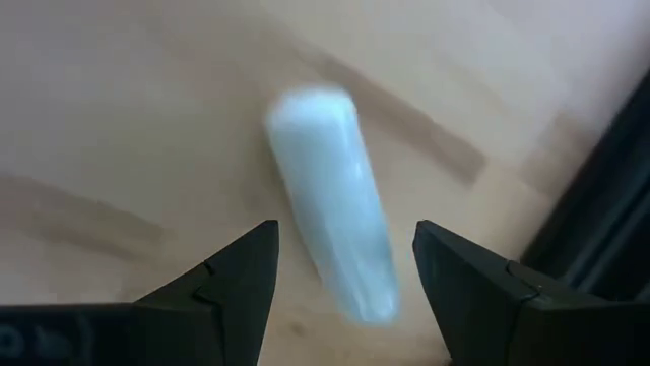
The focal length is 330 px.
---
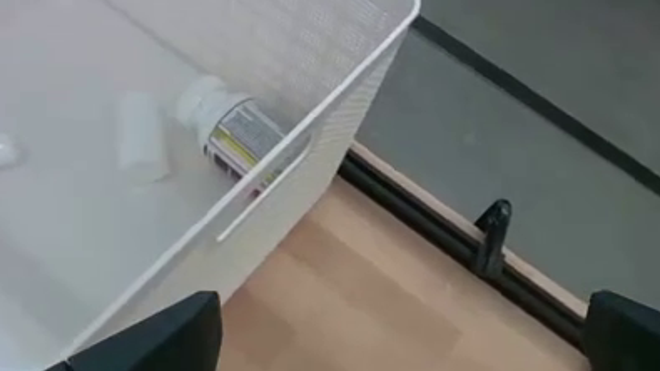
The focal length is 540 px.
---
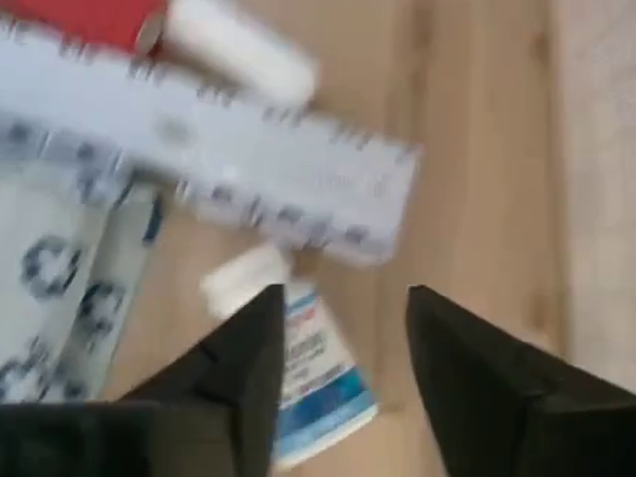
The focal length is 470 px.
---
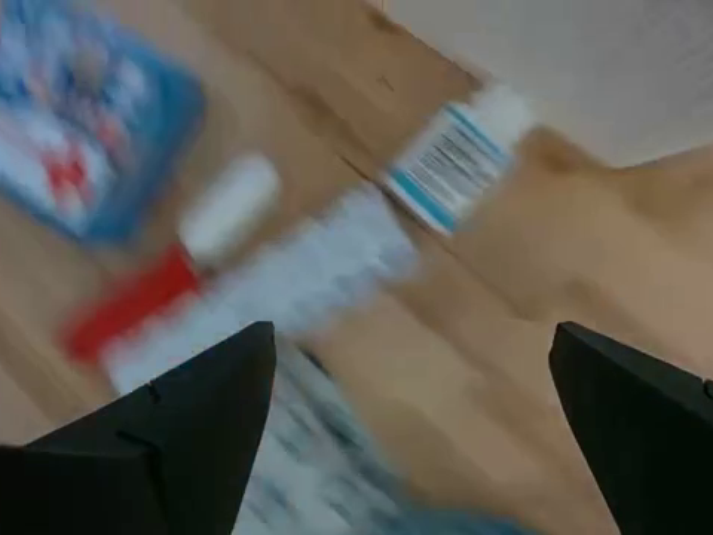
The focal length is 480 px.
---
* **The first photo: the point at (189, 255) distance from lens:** 11.5 centimeters
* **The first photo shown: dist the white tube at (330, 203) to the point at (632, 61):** 14.6 centimeters
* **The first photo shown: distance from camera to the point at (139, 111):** 9.8 centimeters
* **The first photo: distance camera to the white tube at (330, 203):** 11.1 centimeters
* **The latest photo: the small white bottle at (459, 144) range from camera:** 29.8 centimeters
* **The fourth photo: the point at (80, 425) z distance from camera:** 6.3 centimeters
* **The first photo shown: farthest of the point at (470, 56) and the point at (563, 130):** the point at (563, 130)
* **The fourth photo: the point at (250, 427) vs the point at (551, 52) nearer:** the point at (250, 427)
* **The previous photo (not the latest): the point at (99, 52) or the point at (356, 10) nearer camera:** the point at (99, 52)
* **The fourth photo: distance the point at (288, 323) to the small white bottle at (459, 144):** 15.3 centimeters
